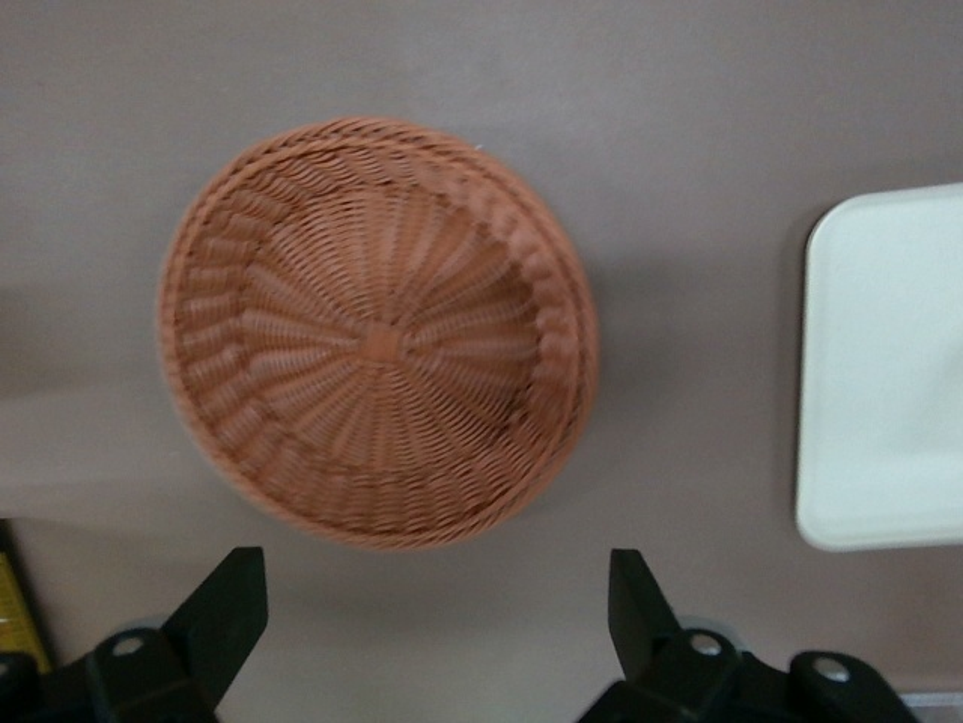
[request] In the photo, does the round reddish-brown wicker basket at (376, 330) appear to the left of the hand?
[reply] Yes
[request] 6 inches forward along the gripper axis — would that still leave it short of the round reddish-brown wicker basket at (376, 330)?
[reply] Yes
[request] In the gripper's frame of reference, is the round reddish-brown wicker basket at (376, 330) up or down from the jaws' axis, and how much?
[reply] Up by 1.4 inches
